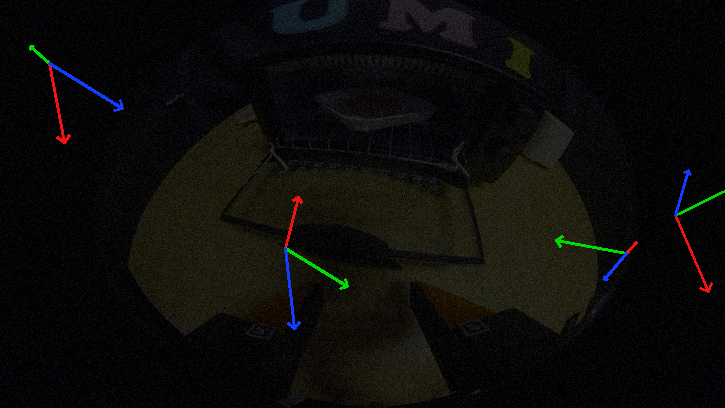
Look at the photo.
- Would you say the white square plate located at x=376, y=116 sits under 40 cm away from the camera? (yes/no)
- Yes.
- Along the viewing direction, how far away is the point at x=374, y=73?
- 26.1 cm.
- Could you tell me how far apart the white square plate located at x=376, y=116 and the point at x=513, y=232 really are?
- 26.0 cm.
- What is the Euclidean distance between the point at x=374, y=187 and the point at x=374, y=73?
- 27.1 cm.
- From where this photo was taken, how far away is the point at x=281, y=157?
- 22.1 cm.
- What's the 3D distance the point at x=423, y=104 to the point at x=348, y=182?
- 17.6 cm.
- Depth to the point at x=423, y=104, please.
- 22.2 cm.
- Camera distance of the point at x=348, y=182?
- 23.9 cm.
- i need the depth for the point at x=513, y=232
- 20.7 cm.
